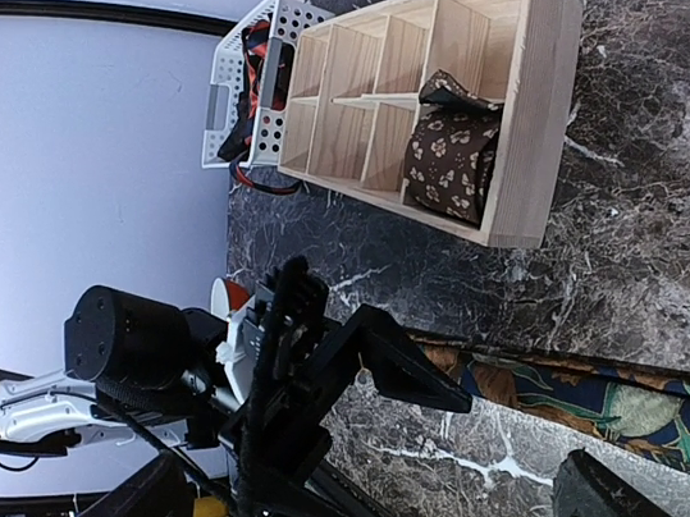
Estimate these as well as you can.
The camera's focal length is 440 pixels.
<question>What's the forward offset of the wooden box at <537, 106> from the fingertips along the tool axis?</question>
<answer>0.170 m</answer>
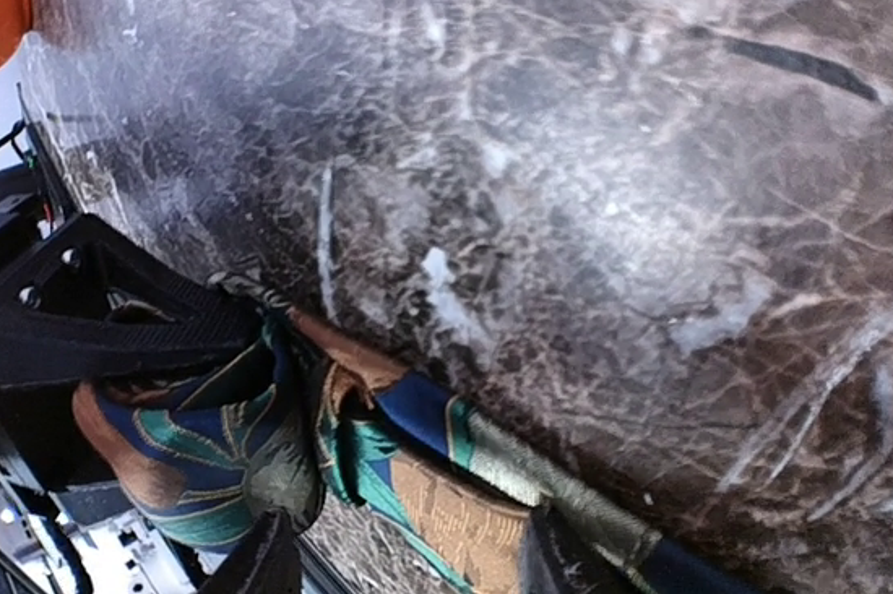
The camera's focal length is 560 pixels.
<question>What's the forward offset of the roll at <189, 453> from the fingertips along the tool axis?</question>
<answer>0.019 m</answer>
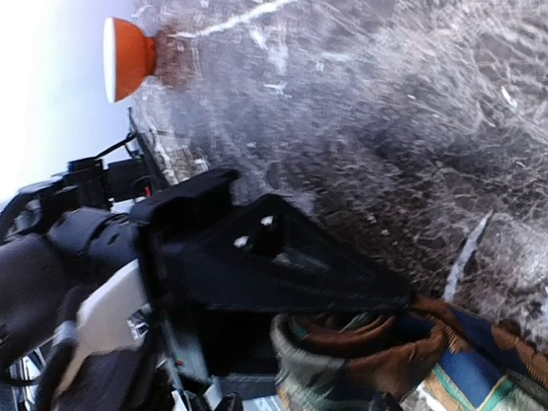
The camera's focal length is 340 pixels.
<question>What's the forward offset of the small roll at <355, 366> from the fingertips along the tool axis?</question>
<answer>0.011 m</answer>
